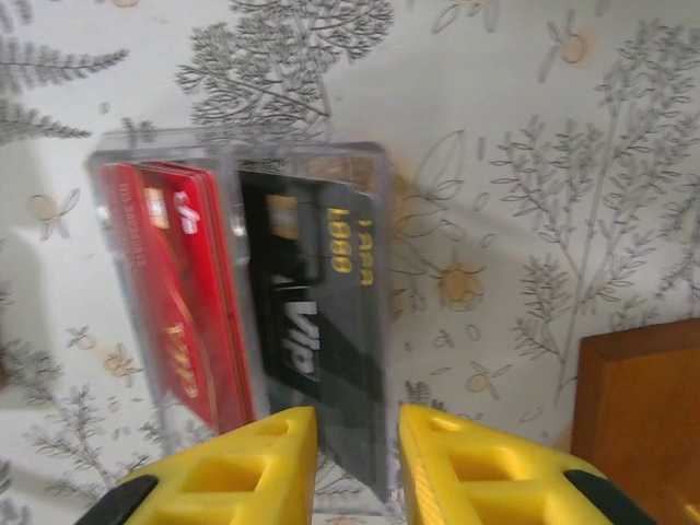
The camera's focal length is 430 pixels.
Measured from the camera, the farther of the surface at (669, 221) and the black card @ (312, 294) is the surface at (669, 221).
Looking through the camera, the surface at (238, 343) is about 11.2 cm away.
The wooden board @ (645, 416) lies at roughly 17.9 cm from the camera.
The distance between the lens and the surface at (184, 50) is 12.9 cm.
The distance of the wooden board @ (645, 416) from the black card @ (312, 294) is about 16.3 cm.
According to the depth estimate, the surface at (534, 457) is 6.6 cm from the camera.
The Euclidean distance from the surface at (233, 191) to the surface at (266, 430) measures 5.1 cm.
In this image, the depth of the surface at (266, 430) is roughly 7.8 cm.
